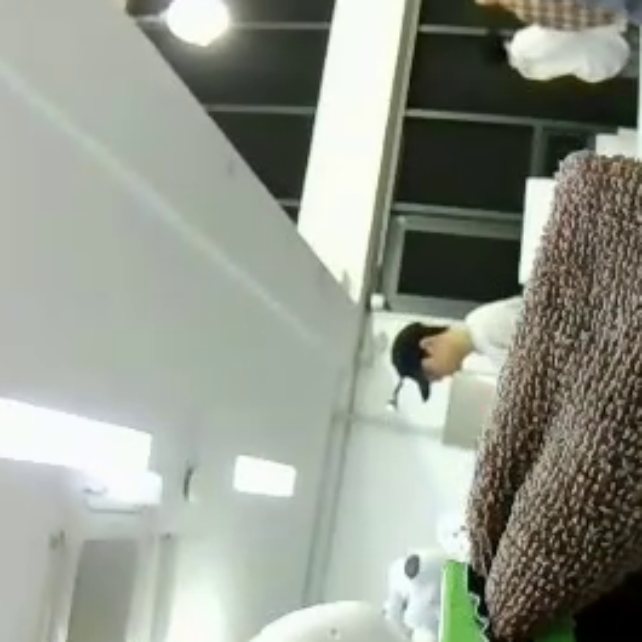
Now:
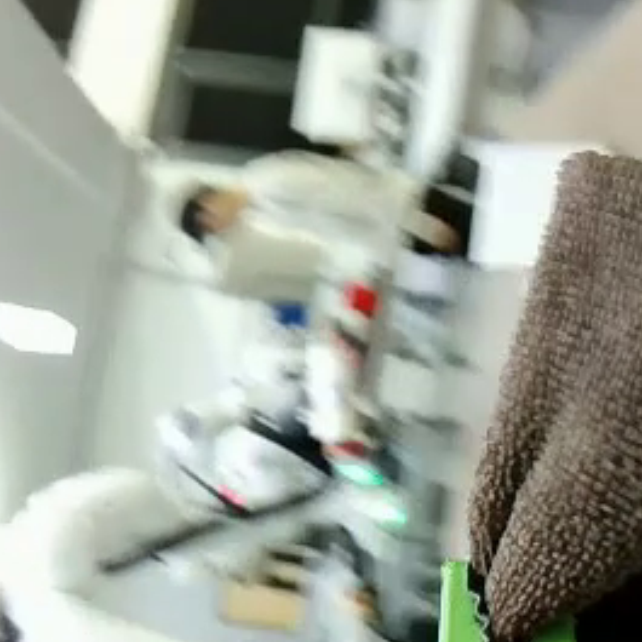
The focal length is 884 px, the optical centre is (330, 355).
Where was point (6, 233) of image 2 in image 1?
[236, 384]
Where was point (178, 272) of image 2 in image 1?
[403, 421]
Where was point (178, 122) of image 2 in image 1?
[399, 274]
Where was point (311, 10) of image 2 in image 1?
[528, 163]
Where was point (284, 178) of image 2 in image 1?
[506, 324]
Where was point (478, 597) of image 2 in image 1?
on the gripper
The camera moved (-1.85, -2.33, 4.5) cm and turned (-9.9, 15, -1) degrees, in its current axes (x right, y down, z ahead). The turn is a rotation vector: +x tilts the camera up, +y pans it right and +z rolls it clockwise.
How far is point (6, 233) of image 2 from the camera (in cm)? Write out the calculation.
Match in image 1: (236, 384)
Lens distortion: too large to triangulate
Estimated depth ~ 379.7 cm
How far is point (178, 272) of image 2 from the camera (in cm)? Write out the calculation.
Match in image 1: (403, 421)
Lens distortion: small
Corrected for the turn = (403, 421) rotated by (9.9, -15, 1) degrees = (169, 266)
Disparity in x = 169 - 178 = -9 px, too small to triangulate
Estimated depth ~ 524.1 cm
